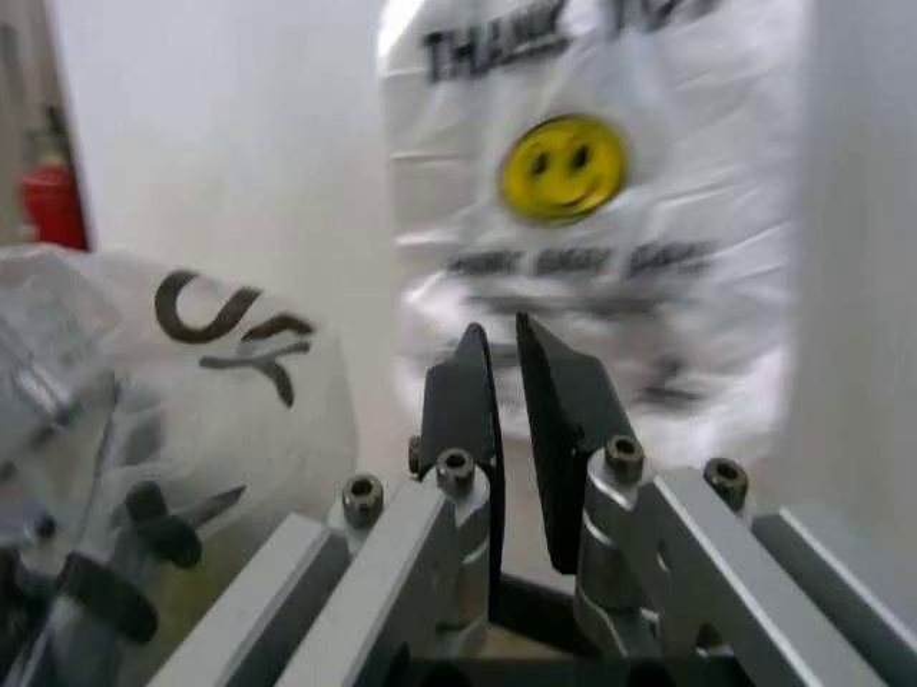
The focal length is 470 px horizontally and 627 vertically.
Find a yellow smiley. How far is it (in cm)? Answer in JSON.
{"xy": [562, 171], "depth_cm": 37.7}
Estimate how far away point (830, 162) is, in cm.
32.6
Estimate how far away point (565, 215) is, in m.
0.381
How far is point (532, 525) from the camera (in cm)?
49.1
